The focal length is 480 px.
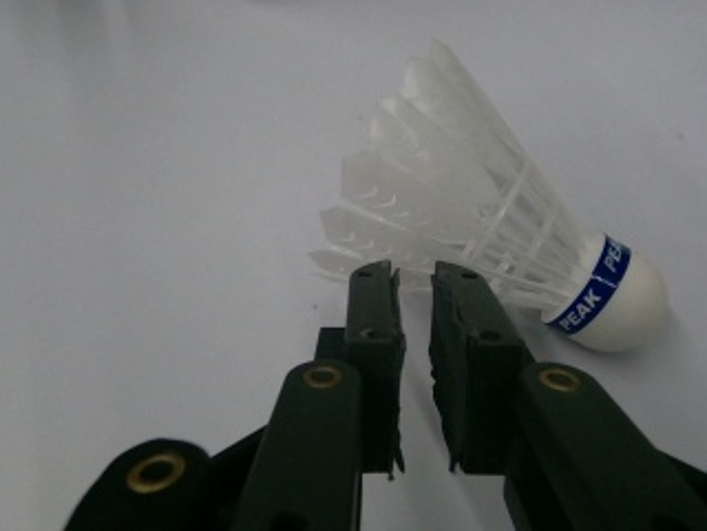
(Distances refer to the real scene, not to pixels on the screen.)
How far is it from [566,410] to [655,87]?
5.70 inches

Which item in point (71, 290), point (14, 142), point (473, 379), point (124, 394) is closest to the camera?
point (473, 379)

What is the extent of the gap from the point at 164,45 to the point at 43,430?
0.539 ft

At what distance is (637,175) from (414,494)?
11.3 cm

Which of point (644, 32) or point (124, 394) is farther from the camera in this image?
point (644, 32)

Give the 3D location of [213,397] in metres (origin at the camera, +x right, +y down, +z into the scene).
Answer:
(-0.040, 0.038, 0.139)

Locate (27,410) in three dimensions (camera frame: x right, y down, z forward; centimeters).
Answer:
(-10.0, 4.4, 14.8)

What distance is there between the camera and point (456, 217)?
0.13 m

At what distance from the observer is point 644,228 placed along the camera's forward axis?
0.446 feet

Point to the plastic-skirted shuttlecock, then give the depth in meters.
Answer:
[513, 255], 0.113 meters

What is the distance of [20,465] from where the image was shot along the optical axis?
141 millimetres

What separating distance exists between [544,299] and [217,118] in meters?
0.14

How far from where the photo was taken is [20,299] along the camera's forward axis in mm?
168

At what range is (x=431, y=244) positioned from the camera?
13.4 cm

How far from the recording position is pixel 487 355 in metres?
0.07

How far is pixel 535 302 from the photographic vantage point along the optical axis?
0.357 feet

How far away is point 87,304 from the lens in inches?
6.36

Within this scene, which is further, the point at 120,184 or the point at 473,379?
the point at 120,184
